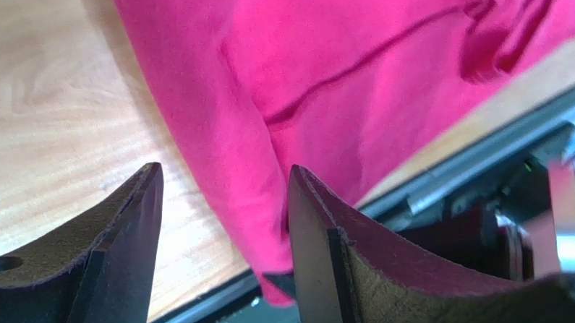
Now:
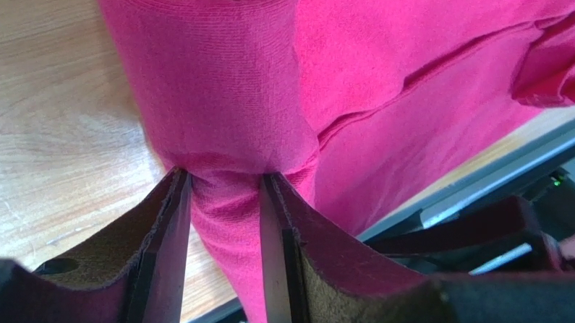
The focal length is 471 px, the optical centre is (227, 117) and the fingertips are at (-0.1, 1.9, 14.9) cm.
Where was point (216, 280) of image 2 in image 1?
[229, 245]
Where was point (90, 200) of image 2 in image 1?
[131, 149]
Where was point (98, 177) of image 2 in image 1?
[136, 129]
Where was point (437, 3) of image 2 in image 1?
out of view
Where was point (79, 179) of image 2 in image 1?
[125, 129]
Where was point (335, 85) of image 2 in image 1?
[304, 58]
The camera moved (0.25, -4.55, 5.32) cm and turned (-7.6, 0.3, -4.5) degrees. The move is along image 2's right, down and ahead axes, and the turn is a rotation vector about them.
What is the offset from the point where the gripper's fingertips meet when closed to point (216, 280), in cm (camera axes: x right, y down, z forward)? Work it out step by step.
Match in image 1: (229, 245)
Lens distortion: small
With the camera's turn undone = (229, 245) rotated by (7.6, -0.3, 4.5) degrees = (219, 180)
Shift in y = 180 - 280 = -100 px
Pixels from centre = 180 - 117 = 63 px
Depth = (focal length * move down - pixels from centre * move ahead) / shift = (471 * (-4.55) - 63 * 5.32) / (-100) = (-2143.05 - 335.16) / (-100) = -2478.21 / (-100) = 24.8 cm
Right of the camera = (x - centre x) * depth / focal length = (216 - 227) * 24.8 / 471 = -0.6 cm
Down from the camera = (y - centre y) * depth / focal length = (280 - 117) * 24.8 / 471 = 8.6 cm
From the fingertips = (right, down, depth) - fingertips = (-0.6, 8.6, 24.8) - (-0.1, 1.9, 14.9) = (-0.5, 6.7, 9.9) cm
Between the fingers? no
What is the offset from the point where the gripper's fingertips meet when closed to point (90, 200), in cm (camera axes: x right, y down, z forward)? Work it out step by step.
Match in image 1: (131, 149)
Lens distortion: small
With the camera's turn undone = (131, 149) rotated by (7.6, -0.3, 4.5) degrees = (129, 79)
Shift in y = 79 - 200 = -121 px
Pixels from centre = 79 - 117 = -38 px
Depth = (focal length * move down - pixels from centre * move ahead) / shift = (471 * (-4.55) - (-38) * 5.32) / (-121) = (-2143.05 - (-202.16)) / (-121) = -1940.89 / (-121) = 16.0 cm
Right of the camera = (x - centre x) * depth / focal length = (90 - 227) * 16.0 / 471 = -4.7 cm
Down from the camera = (y - centre y) * depth / focal length = (200 - 117) * 16.0 / 471 = 2.8 cm
From the fingertips = (right, down, depth) - fingertips = (-4.7, 2.8, 16.0) - (-0.1, 1.9, 14.9) = (-4.6, 0.9, 1.1) cm
Between the fingers? maybe
